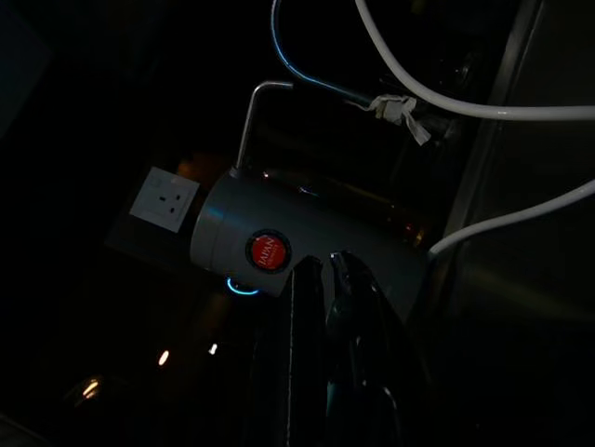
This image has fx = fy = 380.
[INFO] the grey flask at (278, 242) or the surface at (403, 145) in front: The grey flask at (278, 242)
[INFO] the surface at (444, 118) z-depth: 51.4 centimetres
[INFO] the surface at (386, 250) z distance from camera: 39.3 centimetres
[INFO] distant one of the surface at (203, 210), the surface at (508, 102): The surface at (508, 102)
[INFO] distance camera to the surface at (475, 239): 40.5 centimetres
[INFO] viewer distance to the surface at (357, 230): 40.4 centimetres
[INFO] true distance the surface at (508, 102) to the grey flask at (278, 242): 32.9 centimetres
